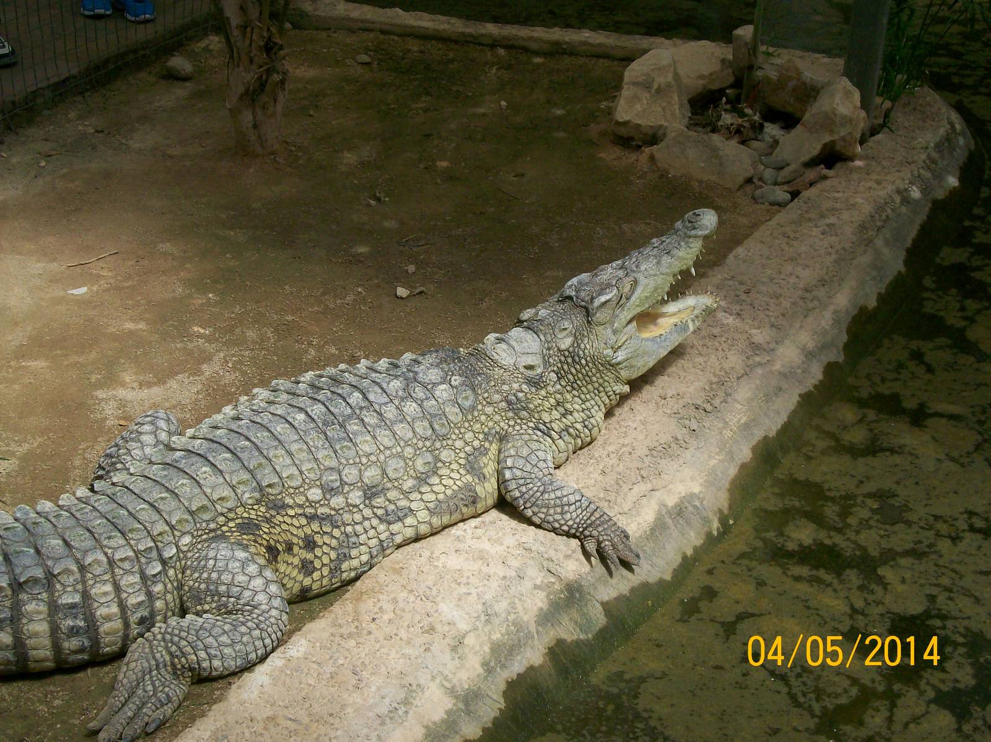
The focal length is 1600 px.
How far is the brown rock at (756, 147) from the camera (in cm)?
442.3
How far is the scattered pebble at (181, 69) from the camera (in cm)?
503.1
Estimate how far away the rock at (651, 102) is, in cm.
451.3
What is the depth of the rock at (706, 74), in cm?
480.1
